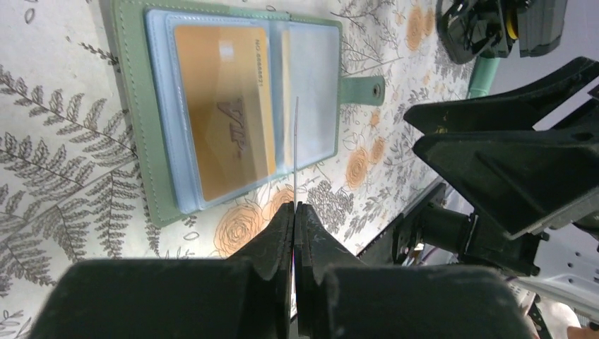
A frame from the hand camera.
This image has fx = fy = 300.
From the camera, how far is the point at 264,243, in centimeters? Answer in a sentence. In camera coordinates, the point at 264,243 has a depth of 9.2 centimeters.
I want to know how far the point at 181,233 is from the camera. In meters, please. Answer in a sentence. The point at 181,233 lies at roughly 0.167 meters from the camera.
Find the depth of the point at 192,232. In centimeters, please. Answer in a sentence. Seen from the camera, the point at 192,232 lies at a depth of 17.2 centimeters.
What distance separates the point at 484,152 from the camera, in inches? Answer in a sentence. In this image, the depth of the point at 484,152 is roughly 6.7 inches.
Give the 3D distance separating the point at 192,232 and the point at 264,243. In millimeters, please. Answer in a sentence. Going straight from the point at 192,232 to the point at 264,243 covers 96 millimeters.
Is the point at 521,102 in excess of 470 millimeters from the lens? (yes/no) no
